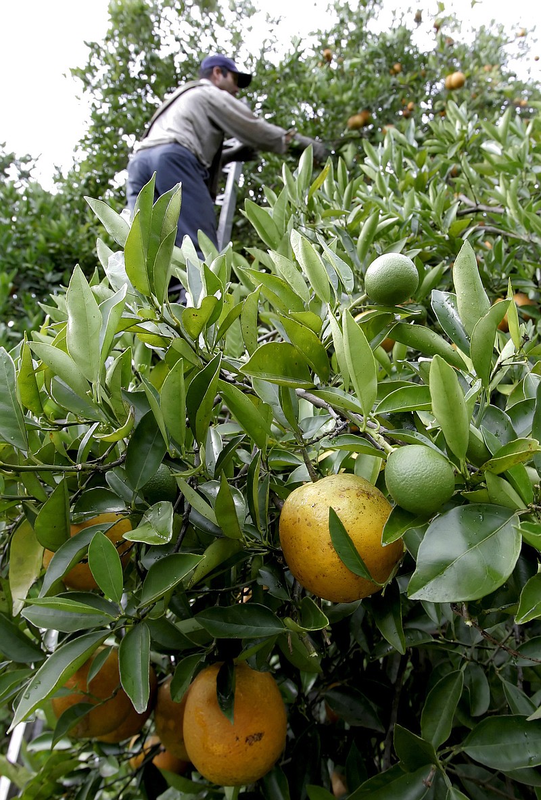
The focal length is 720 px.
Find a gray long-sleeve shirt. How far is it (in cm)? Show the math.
Pixel: (212, 123)
Endpoints: (155, 120), (285, 131)
Apparent span = √((285 − 155)² + (131 − 120)²) = 130 px
Actual span ≈ 65.7 cm
Depth = focal length × actual span ÷ apparent span = 720 × 65.7 ÷ 130 = 363.9 cm
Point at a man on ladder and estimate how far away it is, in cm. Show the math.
Pixel: (201, 144)
Endpoints: (131, 209), (251, 77)
Apparent span = √((251 − 131)² + (209 − 77)²) = 178 px
Actual span ≈ 90.2 cm
Depth = focal length × actual span ÷ apparent span = 720 × 90.2 ÷ 178 = 364.9 cm
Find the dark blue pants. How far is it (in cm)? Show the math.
Pixel: (166, 178)
Endpoints: (144, 149), (217, 245)
Apparent span = √((217 − 144)² + (245 − 149)²) = 121 px
Actual span ≈ 57.8 cm
Depth = focal length × actual span ÷ apparent span = 720 × 57.8 ÷ 121 = 343.9 cm
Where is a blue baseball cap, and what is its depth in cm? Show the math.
Pixel: (227, 66)
Endpoints: (203, 58), (251, 80)
Apparent span = √((251 − 203)² + (80 − 58)²) = 53 px
Actual span ≈ 29.0 cm
Depth = focal length × actual span ÷ apparent span = 720 × 29.0 ÷ 53 = 394.0 cm
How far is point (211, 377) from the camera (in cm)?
139.5
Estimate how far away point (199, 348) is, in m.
1.465
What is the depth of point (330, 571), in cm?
136.1
